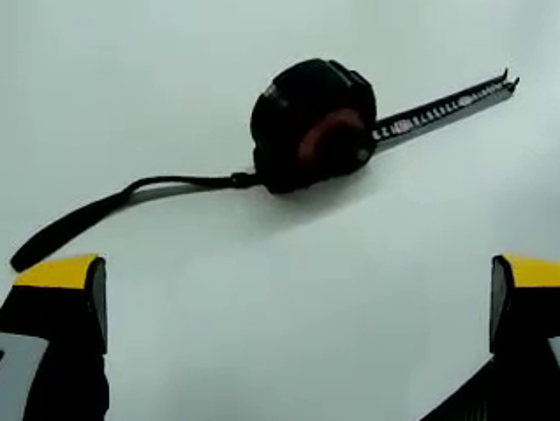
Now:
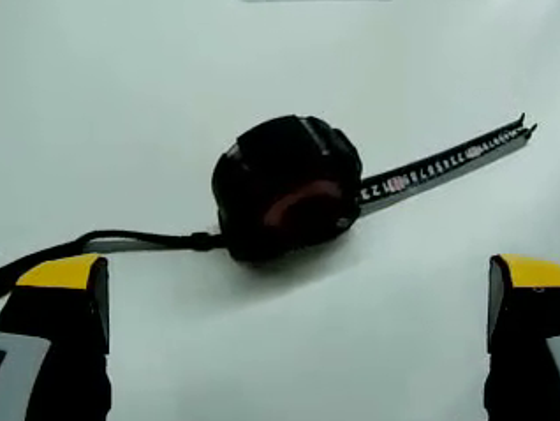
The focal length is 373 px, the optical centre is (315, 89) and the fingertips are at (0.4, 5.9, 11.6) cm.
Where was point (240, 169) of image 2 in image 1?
[278, 106]
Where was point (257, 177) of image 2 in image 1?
[293, 110]
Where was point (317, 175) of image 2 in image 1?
[344, 104]
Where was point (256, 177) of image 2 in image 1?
[291, 110]
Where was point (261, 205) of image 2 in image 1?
[297, 135]
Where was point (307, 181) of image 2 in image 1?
[336, 109]
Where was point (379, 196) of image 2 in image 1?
[388, 136]
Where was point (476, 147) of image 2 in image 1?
[467, 96]
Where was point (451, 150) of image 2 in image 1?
[446, 99]
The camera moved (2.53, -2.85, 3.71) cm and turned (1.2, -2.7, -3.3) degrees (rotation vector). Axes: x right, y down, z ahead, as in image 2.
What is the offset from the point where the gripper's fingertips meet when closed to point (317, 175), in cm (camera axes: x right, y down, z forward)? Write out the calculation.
Same point in image 1: (344, 104)
Lens distortion: small
Corrected for the turn = (344, 104) rotated by (-1.2, 2.7, 3.3) degrees = (361, 114)
Shift in y = 114 - 175 = -61 px
Pixels from centre = 114 - 89 = 25 px
Depth = (focal length * move down - pixels from centre * move ahead) / shift = (373 * (-2.85) - 25 * 3.71) / (-61) = (-1063.05 - 92.75) / (-61) = -1155.8 / (-61) = 18.9 cm
Right of the camera = (x - centre x) * depth / focal length = (317 - 315) * 18.9 / 373 = 0.1 cm
Down from the camera = (y - centre y) * depth / focal length = (175 - 89) * 18.9 / 373 = 4.4 cm
From the fingertips = (right, down, depth) - fingertips = (0.1, 4.4, 18.9) - (0.4, 5.9, 11.6) = (-0.3, -1.5, 7.3) cm
Is that point where the fingertips would close? no
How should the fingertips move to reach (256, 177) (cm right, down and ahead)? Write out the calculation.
Same point in image 1: (291, 110)
Lens distortion: small
Corrected for the turn = (291, 110) rotated by (-1.2, 2.7, 3.3) degrees = (307, 117)
Shift in y = 117 - 177 = -60 px
Pixels from centre = 117 - 89 = 28 px
Depth = (focal length * move down - pixels from centre * move ahead) / shift = (373 * (-2.85) - 28 * 3.71) / (-60) = (-1063.05 - 103.88) / (-60) = -1166.93 / (-60) = 19.4 cm
Right of the camera = (x - centre x) * depth / focal length = (256 - 315) * 19.4 / 373 = -3.1 cm
Down from the camera = (y - centre y) * depth / focal length = (177 - 89) * 19.4 / 373 = 4.6 cm
From the fingertips = (right, down, depth) - fingertips = (-3.1, 4.6, 19.4) - (0.4, 5.9, 11.6) = (-3.5, -1.3, 7.8) cm
Is that point where the fingertips would close? no
